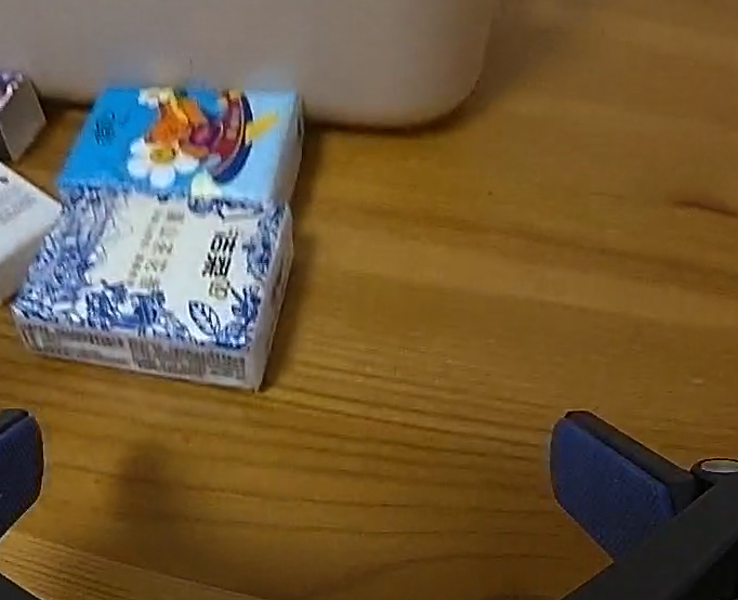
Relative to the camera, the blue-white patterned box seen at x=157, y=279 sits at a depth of 0.19 meters.
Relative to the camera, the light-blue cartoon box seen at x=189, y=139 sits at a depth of 0.23 meters.
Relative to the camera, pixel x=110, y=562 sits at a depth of 0.17 meters.
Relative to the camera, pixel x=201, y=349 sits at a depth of 0.19 meters.
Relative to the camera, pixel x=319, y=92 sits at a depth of 0.25 meters.
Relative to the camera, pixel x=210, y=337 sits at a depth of 0.19 meters.
